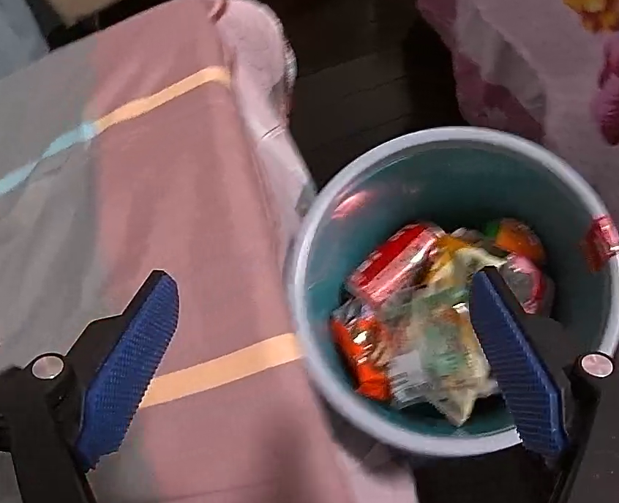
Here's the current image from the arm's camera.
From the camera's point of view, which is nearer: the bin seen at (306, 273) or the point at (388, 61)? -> That's the bin seen at (306, 273).
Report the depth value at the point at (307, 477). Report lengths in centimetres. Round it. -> The depth is 21cm.
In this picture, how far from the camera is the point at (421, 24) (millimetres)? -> Approximately 965mm.
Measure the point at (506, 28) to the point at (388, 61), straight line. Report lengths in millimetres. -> Looks like 595mm.
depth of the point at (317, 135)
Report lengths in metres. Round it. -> It's 0.92m away.
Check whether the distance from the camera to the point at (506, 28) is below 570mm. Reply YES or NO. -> YES.
